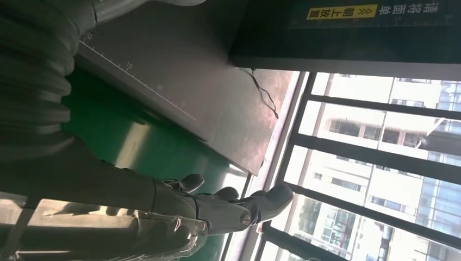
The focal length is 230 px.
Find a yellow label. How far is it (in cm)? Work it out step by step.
Pixel: (363, 11)
Edges: (308, 13), (376, 10)
Size in the image = sqrt((376 - 308)**2 + (13 - 10)**2) = 68 px
True size ~ 8.7 cm
Depth = focal length * true size / size in the image = 230 * 8.7 / 68 = 29.4 cm
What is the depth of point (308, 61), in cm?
32.2
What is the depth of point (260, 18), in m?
0.382
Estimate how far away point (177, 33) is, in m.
0.292
